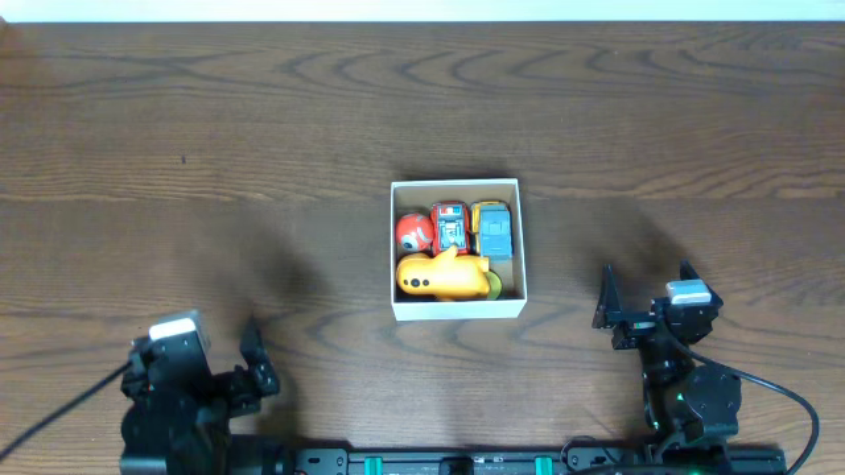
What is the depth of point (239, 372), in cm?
57.0
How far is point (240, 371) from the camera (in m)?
0.572
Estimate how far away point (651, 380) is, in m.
0.691
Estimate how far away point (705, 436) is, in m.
0.581
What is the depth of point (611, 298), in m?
0.713
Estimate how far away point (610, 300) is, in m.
0.712
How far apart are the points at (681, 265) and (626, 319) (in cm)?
12.3
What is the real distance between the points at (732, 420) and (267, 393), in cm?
46.0
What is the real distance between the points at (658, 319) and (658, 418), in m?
0.110
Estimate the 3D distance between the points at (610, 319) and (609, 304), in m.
0.018
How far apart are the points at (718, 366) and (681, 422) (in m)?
0.075
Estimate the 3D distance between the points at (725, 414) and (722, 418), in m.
0.005
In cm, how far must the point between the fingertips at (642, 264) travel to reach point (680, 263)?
4.7
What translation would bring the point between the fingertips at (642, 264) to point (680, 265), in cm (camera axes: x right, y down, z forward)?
4.7, 0.2, -0.2
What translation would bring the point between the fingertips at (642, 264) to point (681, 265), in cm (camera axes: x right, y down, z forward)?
4.7, 0.1, -0.6
